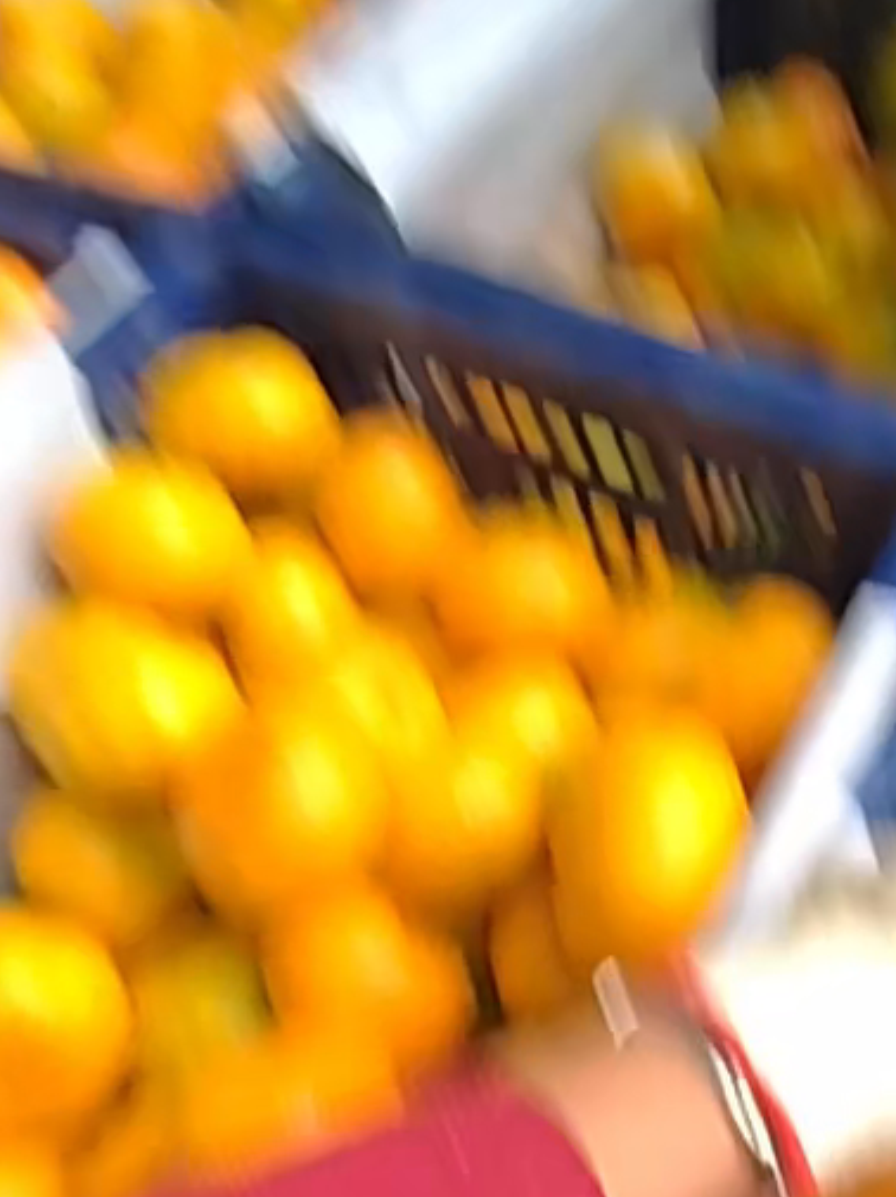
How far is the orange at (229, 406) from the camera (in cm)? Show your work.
Edge pixels: (140, 418), (341, 419)
True span ≈ 8.6 cm
Span in pixels = √((341 − 140)² + (419 − 418)²) = 201 px
Focal length ≈ 1360 px
Depth = focal length × true span ÷ span in pixels = 1360 × 8.6 ÷ 201 = 58.2 cm
